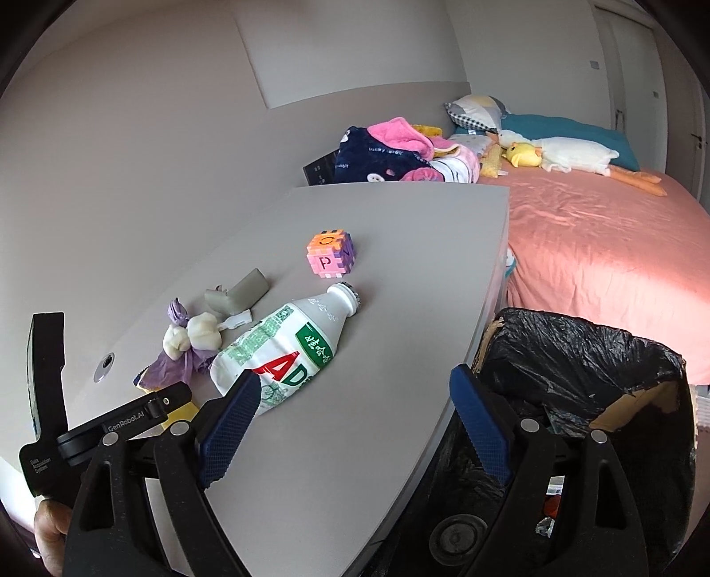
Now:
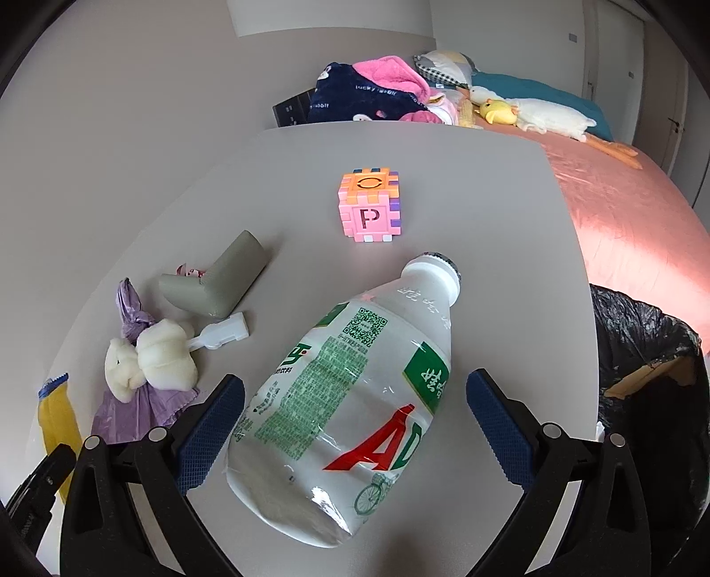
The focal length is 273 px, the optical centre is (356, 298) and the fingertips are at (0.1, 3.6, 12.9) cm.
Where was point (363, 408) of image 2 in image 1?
[273, 347]
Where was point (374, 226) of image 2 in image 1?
[329, 267]
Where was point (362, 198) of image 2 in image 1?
[318, 250]
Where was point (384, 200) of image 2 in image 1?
[330, 251]
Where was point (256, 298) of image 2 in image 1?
[259, 306]
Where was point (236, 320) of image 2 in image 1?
[246, 313]
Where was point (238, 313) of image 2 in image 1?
[246, 312]
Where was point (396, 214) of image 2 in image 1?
[339, 260]
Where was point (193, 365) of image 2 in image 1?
[220, 337]
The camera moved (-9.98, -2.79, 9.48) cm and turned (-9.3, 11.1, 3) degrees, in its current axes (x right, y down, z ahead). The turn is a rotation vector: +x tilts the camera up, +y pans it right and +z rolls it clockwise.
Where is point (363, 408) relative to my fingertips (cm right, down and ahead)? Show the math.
In image 1: (273, 347)
Lens distortion: small
Without the rotation = (273, 347) rotated by (9.3, -11.1, -3) degrees = (215, 310)
Parallax in x = 215 - 363 = -148 px
Pixels from centre = 215 - 356 = -141 px
Depth = (focal length · move right - pixels from centre · move ahead) / parallax = (273 · (-9.98) - (-141) · 9.48) / (-148) = (-2724.54 - (-1336.68)) / (-148) = -1387.86 / (-148) = 9.4 cm
Right of the camera ≈ 0.3 cm
Down from the camera ≈ 4.0 cm
Offset = (right, down, depth) - fingertips = (0.3, 4.0, 9.4) - (0.1, 3.6, 12.9) = (0.2, 0.4, -3.5) cm
Would closing now pinch that exact spot? maybe
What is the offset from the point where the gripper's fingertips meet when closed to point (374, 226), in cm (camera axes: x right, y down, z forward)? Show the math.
In image 1: (329, 267)
Lens distortion: small
Without the rotation = (329, 267) rotated by (9.3, -11.1, -3) degrees = (269, 222)
Parallax in x = 269 - 374 = -105 px
Pixels from centre = 269 - 356 = -87 px
Depth = (focal length · move right - pixels from centre · move ahead) / parallax = (273 · (-9.98) - (-87) · 9.48) / (-105) = (-2724.54 - (-824.76)) / (-105) = -1899.78 / (-105) = 18.1 cm
Right of the camera ≈ 1.3 cm
Down from the camera ≈ -4.9 cm
Offset = (right, down, depth) - fingertips = (1.3, -4.9, 18.1) - (0.1, 3.6, 12.9) = (1.2, -8.5, 5.2) cm
Would closing now pinch that exact spot? no
